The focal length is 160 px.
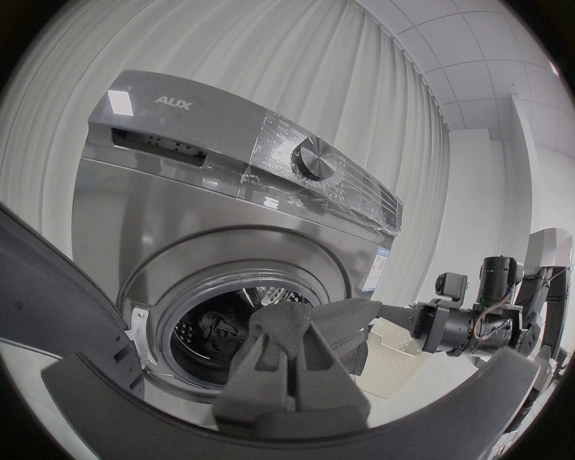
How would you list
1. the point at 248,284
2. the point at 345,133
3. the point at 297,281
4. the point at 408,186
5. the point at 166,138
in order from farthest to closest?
the point at 408,186 → the point at 345,133 → the point at 297,281 → the point at 248,284 → the point at 166,138

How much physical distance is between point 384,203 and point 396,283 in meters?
1.45

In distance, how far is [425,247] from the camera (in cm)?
144.7

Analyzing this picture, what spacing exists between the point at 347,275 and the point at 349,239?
80 millimetres

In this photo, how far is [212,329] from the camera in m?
0.36

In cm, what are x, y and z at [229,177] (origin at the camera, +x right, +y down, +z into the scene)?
(-6.5, -5.8, 16.3)

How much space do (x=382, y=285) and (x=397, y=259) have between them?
268 millimetres

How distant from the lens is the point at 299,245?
0.23 m

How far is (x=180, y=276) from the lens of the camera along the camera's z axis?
17.2 centimetres

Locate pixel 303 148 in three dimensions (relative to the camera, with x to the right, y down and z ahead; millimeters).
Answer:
(20, -101, 180)

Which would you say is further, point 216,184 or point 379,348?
point 379,348

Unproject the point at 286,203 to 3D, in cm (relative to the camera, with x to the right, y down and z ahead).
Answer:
(-0.2, -3.3, 19.9)

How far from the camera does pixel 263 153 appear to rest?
168 millimetres

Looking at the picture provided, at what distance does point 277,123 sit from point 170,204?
16.1 cm

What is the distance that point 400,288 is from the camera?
1372 millimetres

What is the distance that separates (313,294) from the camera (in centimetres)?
26.4

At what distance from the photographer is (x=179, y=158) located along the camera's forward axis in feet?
0.45

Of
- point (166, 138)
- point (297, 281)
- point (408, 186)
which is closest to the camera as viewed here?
point (166, 138)

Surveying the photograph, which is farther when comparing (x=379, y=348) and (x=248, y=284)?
(x=379, y=348)

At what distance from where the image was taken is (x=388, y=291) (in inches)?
49.02

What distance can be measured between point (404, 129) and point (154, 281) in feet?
5.05

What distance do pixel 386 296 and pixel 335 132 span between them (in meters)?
1.44
